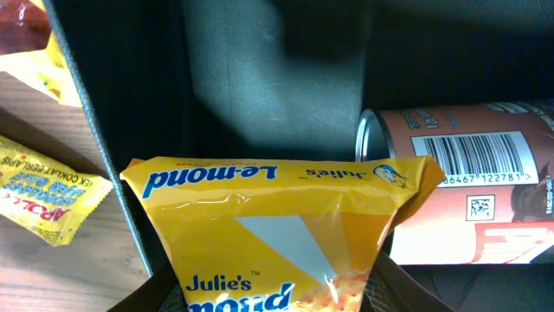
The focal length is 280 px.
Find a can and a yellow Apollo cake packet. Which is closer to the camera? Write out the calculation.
Can: pixel (481, 222), depth ≈ 9.3 cm
Yellow Apollo cake packet: pixel (50, 195), depth ≈ 16.0 cm
Comparison: 9.3 < 16.0
Closer to the camera: can
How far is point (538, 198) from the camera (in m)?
0.09
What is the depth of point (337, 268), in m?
0.07
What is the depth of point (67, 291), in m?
0.25
